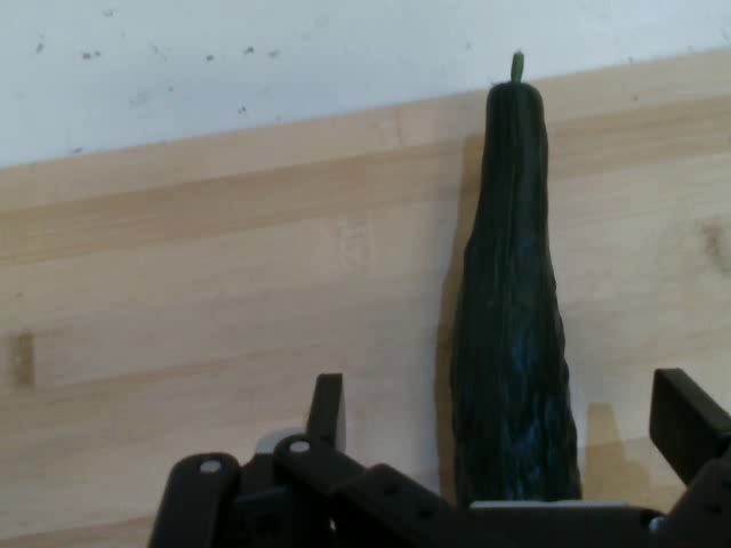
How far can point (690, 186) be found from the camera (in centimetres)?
25.9

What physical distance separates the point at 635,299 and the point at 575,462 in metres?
0.07

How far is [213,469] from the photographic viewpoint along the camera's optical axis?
119 millimetres

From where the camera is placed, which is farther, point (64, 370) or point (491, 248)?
point (64, 370)

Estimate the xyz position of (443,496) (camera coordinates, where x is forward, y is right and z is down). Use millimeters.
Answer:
(223, 25, 72)

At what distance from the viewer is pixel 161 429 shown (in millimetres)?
237

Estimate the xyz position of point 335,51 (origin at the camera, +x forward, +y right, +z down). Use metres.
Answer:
(0.315, -0.014, -0.101)

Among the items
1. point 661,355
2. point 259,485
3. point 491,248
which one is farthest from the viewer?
point 661,355

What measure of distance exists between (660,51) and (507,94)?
110mm

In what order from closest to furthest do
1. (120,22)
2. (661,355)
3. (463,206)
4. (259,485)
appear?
(259,485)
(661,355)
(463,206)
(120,22)

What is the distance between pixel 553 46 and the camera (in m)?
0.31

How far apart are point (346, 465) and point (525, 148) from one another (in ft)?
0.47

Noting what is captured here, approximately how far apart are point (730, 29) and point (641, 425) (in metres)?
0.19

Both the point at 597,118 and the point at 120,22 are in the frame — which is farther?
the point at 120,22

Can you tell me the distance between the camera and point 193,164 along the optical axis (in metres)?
0.28

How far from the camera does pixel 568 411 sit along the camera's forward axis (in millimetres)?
200

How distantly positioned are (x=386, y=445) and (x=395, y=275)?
6.1 cm

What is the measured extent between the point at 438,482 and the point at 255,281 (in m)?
0.10

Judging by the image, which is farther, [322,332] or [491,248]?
[322,332]

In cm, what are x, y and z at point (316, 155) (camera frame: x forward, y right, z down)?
(27.3, -1.9, -4.7)

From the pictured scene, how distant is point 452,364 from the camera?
214mm

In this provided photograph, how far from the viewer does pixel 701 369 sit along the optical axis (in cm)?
23.3

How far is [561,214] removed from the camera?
10.16 inches
